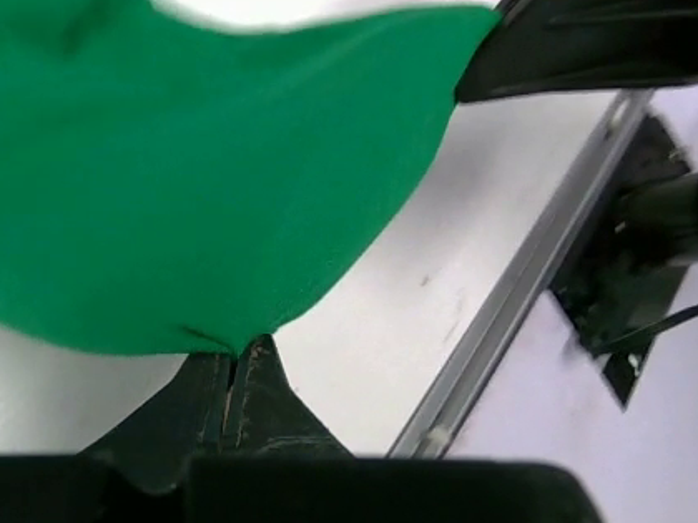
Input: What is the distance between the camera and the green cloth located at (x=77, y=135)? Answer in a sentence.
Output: That's 0.24 meters.
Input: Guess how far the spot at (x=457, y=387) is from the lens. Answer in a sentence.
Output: Its depth is about 0.40 meters.
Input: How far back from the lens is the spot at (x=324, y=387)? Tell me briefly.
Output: Close to 0.34 meters.
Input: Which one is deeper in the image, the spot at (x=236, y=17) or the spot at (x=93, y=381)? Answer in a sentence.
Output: It's the spot at (x=236, y=17).
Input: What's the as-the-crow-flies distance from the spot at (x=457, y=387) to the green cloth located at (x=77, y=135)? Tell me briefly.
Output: Close to 0.26 meters.
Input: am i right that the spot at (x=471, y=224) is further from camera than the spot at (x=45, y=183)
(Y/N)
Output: Y.
